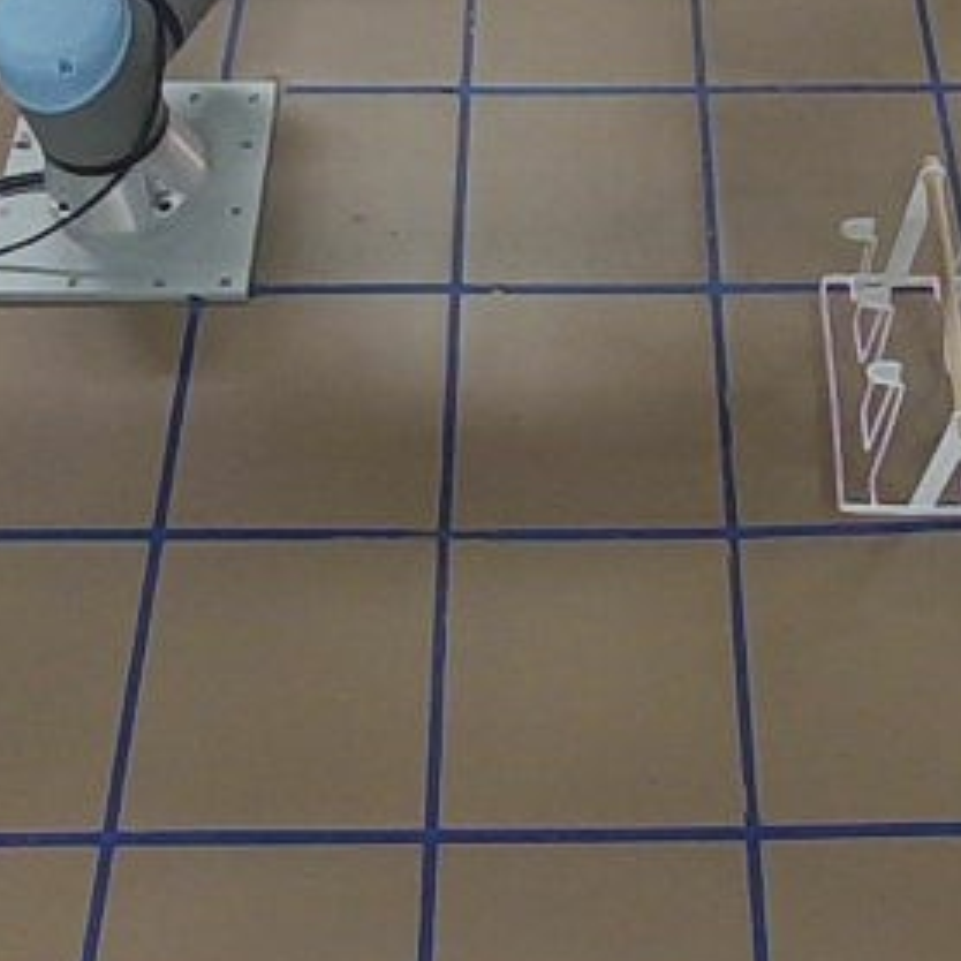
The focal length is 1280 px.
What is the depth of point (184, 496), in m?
1.082
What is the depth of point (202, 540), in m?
1.059
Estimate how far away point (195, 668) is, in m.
1.006
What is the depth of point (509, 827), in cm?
94.8
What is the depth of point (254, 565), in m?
1.052
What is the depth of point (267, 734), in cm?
98.1
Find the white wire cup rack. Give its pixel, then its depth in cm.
(917, 402), 111.3 cm
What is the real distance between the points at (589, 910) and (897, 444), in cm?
45.6
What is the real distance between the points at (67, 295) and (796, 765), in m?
0.763
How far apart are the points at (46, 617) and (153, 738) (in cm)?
14.1
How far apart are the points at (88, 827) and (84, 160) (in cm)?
54.6
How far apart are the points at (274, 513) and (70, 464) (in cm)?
18.4
